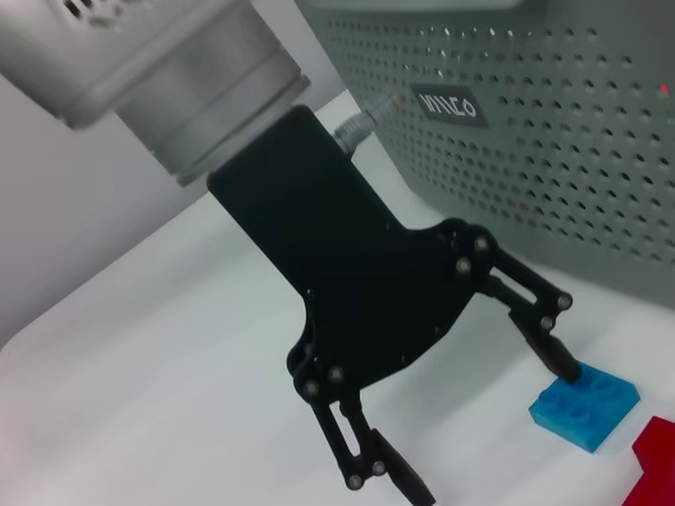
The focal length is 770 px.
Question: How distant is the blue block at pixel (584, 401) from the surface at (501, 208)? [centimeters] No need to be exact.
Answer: The Euclidean distance from the surface at (501, 208) to the blue block at pixel (584, 401) measures 11 centimeters.

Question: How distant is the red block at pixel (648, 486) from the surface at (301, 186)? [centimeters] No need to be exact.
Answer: The Euclidean distance from the surface at (301, 186) to the red block at pixel (648, 486) measures 16 centimeters.

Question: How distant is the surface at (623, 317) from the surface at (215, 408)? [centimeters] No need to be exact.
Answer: The Euclidean distance from the surface at (215, 408) to the surface at (623, 317) measures 24 centimeters.

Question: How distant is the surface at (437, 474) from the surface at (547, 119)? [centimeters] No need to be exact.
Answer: The Euclidean distance from the surface at (547, 119) to the surface at (437, 474) measures 15 centimeters.

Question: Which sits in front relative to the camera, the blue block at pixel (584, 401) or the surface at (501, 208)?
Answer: Weighing the blue block at pixel (584, 401) against the surface at (501, 208) for camera distance, the nearer is the blue block at pixel (584, 401).

